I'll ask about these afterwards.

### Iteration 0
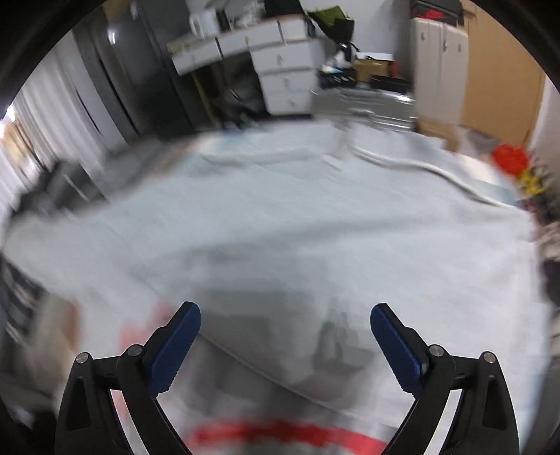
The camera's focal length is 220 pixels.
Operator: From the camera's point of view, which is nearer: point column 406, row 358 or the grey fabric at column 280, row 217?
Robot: Point column 406, row 358

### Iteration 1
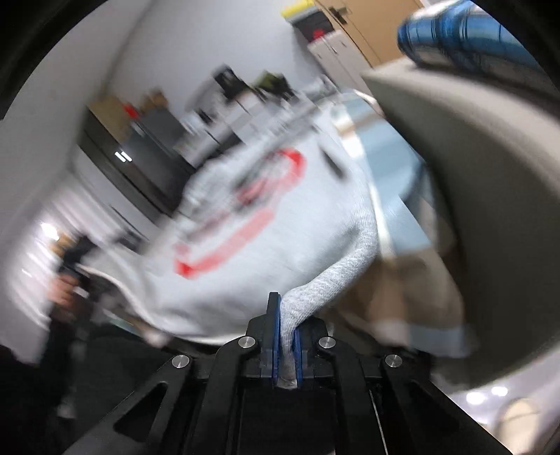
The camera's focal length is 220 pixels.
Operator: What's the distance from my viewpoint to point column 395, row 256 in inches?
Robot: About 4.7 inches

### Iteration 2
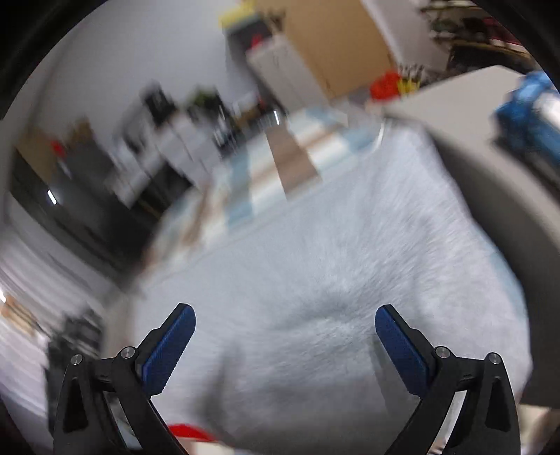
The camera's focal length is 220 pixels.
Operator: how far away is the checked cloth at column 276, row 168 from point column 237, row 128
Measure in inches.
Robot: About 35.7 inches
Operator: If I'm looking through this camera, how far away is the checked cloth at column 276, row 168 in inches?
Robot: About 17.5 inches
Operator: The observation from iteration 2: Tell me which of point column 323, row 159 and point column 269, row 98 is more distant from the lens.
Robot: Point column 269, row 98
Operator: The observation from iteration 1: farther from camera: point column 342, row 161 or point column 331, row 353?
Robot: Point column 342, row 161
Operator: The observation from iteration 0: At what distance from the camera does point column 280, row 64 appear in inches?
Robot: About 34.7 inches
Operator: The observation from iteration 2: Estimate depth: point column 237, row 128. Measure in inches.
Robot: About 44.8 inches
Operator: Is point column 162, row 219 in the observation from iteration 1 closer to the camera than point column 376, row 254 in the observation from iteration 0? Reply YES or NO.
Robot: NO
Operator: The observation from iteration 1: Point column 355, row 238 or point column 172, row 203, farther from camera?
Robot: Point column 172, row 203
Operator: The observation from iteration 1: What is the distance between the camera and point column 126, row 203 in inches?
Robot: About 100.7 inches
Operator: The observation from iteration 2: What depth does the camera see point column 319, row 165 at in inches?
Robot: About 14.1 inches
